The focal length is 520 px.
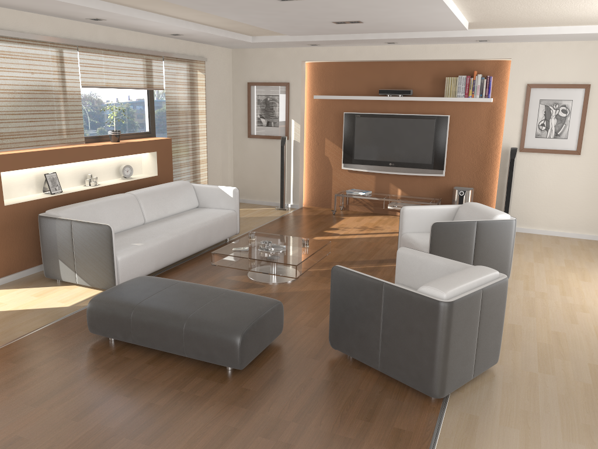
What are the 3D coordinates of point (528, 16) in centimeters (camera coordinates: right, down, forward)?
(231, -209, 521)

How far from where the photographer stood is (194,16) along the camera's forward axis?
5.60 meters

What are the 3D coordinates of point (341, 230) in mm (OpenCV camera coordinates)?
(590, 84, 7116)

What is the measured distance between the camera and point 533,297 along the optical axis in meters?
4.79

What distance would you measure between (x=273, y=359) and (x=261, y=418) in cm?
69

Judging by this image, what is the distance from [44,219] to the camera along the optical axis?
478cm

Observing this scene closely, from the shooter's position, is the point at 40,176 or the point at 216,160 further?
the point at 216,160

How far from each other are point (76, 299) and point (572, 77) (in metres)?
6.33

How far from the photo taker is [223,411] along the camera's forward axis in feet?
9.78

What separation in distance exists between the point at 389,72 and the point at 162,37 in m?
3.27

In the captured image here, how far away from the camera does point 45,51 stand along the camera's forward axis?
5.16 metres

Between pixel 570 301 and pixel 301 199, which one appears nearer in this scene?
pixel 570 301

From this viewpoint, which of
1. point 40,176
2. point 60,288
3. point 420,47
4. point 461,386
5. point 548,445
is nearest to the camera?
point 548,445

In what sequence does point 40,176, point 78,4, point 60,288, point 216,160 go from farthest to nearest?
point 216,160, point 40,176, point 60,288, point 78,4

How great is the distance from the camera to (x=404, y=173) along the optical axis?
7847 mm

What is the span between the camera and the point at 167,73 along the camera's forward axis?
22.8 ft

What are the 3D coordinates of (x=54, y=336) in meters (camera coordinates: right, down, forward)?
(-1.82, 0.83, 3.86)

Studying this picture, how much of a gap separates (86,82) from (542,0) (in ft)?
15.1

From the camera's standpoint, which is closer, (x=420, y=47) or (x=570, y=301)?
(x=570, y=301)

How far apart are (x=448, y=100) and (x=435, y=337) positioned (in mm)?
5096

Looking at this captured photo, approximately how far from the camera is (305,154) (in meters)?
8.52

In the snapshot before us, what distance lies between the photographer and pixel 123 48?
611 centimetres

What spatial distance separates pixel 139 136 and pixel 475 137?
4.69 metres
